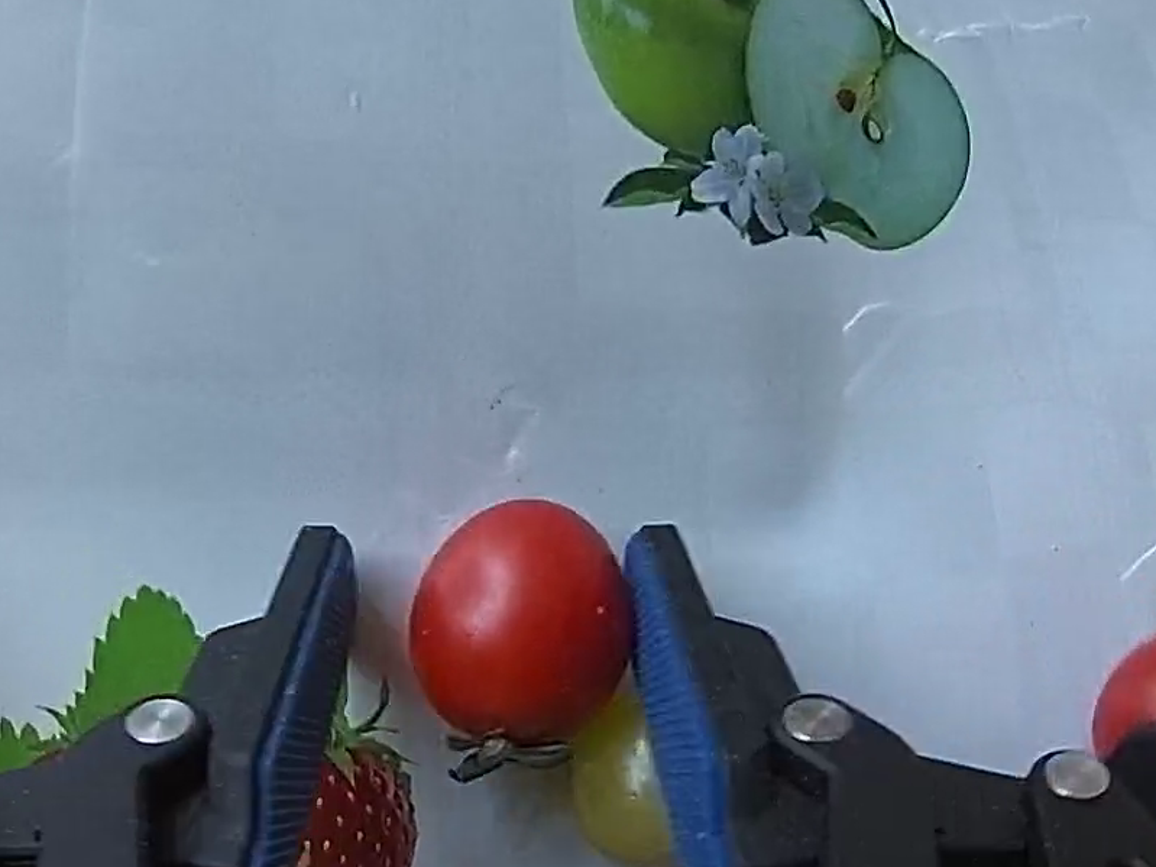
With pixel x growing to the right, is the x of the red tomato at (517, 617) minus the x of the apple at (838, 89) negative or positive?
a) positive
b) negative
b) negative

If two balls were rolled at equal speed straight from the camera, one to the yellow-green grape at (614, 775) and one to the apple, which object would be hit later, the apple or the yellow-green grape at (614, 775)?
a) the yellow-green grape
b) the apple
b) the apple

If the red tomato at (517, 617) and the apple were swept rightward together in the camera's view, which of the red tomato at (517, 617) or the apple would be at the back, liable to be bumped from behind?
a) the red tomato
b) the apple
a) the red tomato

